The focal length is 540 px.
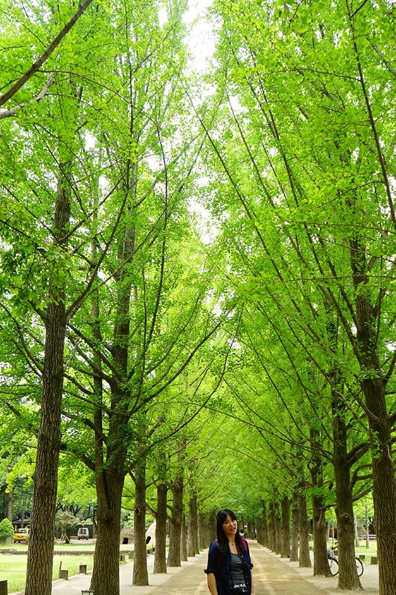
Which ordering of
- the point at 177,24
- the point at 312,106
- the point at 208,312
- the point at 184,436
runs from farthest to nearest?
1. the point at 184,436
2. the point at 208,312
3. the point at 177,24
4. the point at 312,106

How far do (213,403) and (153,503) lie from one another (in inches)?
788

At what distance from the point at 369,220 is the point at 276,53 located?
8.38ft

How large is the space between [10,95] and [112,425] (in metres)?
9.40

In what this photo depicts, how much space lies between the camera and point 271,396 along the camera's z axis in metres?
19.9

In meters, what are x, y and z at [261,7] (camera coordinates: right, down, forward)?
(0.81, -3.67, 6.97)

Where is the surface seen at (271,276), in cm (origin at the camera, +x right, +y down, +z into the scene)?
(135, -38, 991)

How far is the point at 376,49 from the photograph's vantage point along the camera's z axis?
669cm

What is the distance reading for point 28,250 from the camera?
5838mm

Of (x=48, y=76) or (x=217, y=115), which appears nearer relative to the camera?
(x=48, y=76)

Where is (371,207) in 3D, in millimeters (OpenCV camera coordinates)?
(2695, -1390, 8324)

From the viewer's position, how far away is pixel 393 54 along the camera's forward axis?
6.44 meters

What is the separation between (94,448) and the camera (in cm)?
1344

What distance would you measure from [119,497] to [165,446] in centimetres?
364

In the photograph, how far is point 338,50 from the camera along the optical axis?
7008 mm

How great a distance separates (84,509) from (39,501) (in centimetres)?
5468

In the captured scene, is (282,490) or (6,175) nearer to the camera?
(6,175)

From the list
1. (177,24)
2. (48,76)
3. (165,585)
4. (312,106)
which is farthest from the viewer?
(165,585)

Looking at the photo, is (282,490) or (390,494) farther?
(282,490)

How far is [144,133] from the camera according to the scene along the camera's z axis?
10741 millimetres

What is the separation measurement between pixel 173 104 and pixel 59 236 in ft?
11.1

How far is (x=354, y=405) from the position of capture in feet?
42.5

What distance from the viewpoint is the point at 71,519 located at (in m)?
50.7
